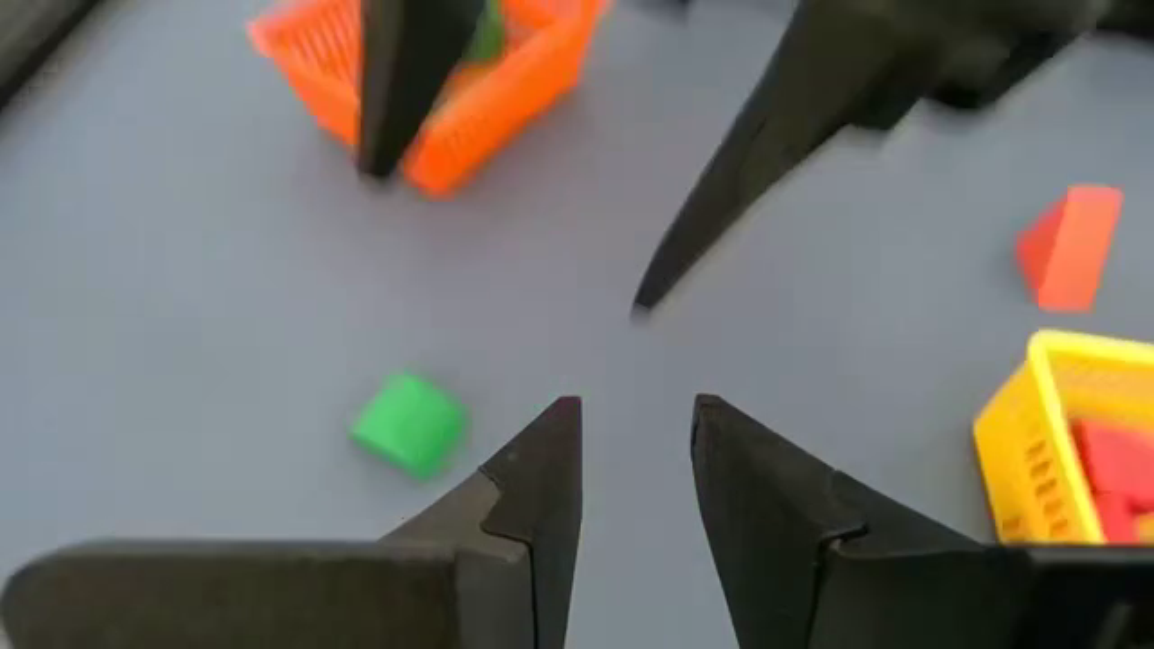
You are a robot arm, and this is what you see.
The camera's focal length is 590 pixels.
<question>Determine whether the small green block at (410, 424) is narrower than 2 inches.
(A) Yes
(B) No</question>
<answer>A</answer>
<question>How far does the small green block at (410, 424) lie from the point of view of this shot?
(A) 5 inches
(B) 9 inches</question>
<answer>B</answer>
